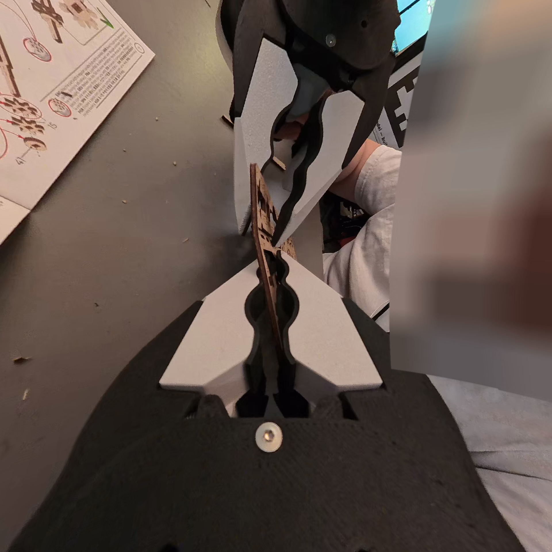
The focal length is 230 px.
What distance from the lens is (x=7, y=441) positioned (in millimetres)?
86

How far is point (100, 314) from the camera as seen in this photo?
0.384 feet

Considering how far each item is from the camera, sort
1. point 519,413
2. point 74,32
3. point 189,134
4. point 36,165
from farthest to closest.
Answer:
point 519,413, point 189,134, point 74,32, point 36,165

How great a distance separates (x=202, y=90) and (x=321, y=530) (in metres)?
0.282

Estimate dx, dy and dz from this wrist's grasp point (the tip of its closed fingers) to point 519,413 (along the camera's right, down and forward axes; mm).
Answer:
(227, 142, 63)

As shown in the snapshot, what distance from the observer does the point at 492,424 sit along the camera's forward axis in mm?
222

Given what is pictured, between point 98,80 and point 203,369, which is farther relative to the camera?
point 98,80

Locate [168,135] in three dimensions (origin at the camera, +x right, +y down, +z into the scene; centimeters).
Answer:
(-7.9, -10.4, 17.2)

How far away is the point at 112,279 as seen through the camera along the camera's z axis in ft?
0.408

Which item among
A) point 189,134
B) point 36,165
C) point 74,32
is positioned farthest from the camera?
point 189,134

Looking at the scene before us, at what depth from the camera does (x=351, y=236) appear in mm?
2157

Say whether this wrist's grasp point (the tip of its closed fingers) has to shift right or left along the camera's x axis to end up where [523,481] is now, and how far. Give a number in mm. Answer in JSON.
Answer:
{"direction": "right", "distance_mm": 215}

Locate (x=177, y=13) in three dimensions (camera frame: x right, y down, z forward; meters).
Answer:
(-0.086, -0.230, 0.203)

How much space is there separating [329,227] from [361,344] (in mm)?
2250

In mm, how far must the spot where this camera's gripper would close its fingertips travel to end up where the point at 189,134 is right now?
127

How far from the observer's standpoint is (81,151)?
12.4 centimetres

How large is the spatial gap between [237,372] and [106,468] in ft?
0.108

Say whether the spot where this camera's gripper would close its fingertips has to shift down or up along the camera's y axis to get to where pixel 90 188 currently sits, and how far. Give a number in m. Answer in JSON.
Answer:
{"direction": "up", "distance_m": 0.033}

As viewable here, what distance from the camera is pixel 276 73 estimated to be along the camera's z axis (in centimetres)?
12.6

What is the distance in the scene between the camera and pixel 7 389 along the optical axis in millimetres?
89

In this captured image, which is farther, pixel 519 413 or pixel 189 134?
pixel 519 413

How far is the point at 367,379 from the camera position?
6.6 cm

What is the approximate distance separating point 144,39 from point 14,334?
0.212 metres

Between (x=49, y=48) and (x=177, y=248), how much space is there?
118 mm

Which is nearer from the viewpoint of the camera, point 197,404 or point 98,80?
point 197,404

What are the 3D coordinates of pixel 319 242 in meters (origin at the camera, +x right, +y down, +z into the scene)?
(0.066, -0.051, 0.354)

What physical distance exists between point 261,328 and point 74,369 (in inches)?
5.19
